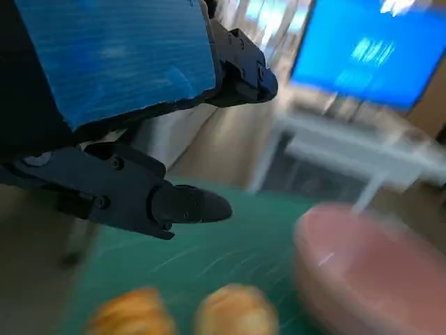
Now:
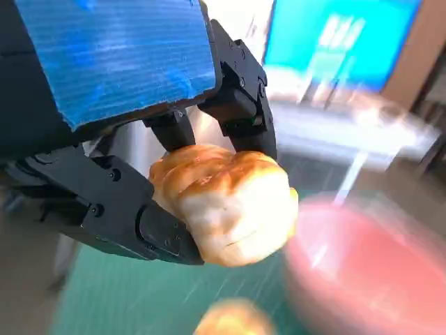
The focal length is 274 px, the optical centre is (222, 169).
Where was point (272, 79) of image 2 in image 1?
[297, 92]
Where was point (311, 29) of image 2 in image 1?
[342, 46]
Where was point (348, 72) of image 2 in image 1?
[375, 92]
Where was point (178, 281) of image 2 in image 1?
[193, 261]
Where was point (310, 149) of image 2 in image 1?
[329, 162]
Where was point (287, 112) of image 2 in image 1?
[309, 123]
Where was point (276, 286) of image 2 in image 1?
[283, 279]
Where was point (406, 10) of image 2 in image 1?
[441, 36]
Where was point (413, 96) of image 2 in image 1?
[441, 124]
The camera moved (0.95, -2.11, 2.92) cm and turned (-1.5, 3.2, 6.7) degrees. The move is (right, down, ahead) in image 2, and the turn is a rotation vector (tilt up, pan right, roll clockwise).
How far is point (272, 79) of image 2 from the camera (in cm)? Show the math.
Match in image 1: (297, 92)
Lens distortion: small
Corrected for the turn = (297, 92) rotated by (1.5, -3.2, -6.7) degrees = (272, 78)
Parallax in y = 78 − 79 = -1 px, too small to triangulate
Depth by eye ≈ 91.9 cm
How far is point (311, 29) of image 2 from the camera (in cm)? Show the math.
Match in image 1: (342, 46)
Lens distortion: small
Corrected for the turn = (342, 46) rotated by (1.5, -3.2, -6.7) degrees = (310, 28)
Parallax in x = 310 − 311 = -1 px, too small to triangulate
Depth by eye ≈ 84.4 cm
